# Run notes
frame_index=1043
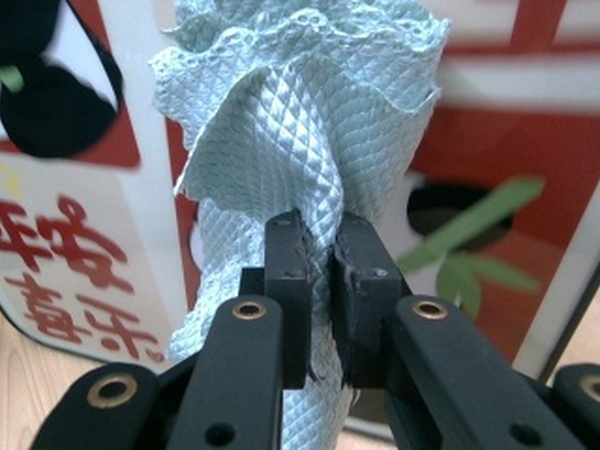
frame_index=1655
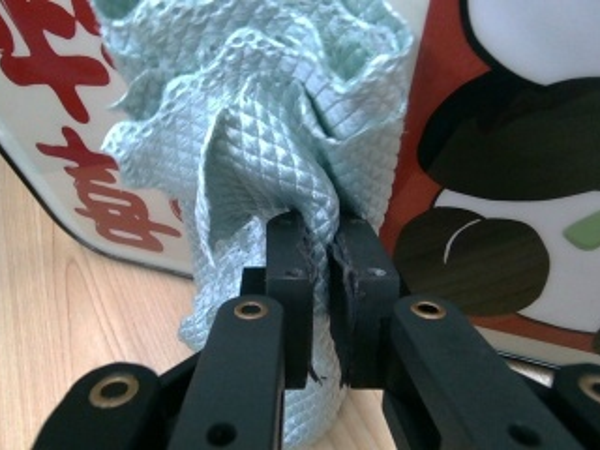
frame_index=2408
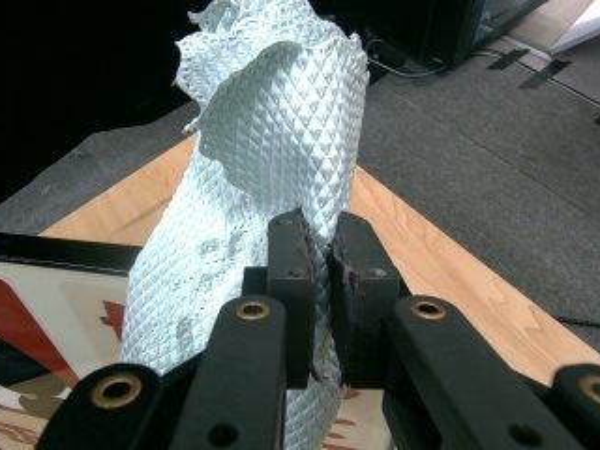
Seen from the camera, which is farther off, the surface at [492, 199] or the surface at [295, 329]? The surface at [492, 199].
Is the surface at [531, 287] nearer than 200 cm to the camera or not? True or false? True.
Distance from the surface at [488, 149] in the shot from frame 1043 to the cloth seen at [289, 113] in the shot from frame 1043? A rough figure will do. Approximately 6 cm.
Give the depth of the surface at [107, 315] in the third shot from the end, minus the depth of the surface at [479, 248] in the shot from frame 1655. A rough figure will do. 12 cm.
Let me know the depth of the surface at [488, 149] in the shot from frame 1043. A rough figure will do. Approximately 11 cm.
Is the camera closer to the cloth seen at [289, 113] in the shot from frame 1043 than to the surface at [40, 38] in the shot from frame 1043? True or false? True.
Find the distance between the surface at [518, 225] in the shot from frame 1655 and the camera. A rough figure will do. Approximately 9 cm.
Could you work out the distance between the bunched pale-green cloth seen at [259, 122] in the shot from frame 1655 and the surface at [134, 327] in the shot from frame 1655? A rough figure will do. Approximately 13 cm.
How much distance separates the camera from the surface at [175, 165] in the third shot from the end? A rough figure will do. Approximately 14 cm.
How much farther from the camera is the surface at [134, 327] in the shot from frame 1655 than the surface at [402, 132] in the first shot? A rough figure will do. 9 cm.
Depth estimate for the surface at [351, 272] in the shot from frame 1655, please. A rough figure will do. Approximately 8 cm.
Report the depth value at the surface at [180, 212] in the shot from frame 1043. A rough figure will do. Approximately 16 cm.
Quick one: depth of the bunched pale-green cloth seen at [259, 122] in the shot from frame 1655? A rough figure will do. Approximately 8 cm.
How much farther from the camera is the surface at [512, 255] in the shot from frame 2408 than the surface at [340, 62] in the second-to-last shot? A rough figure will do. 104 cm.
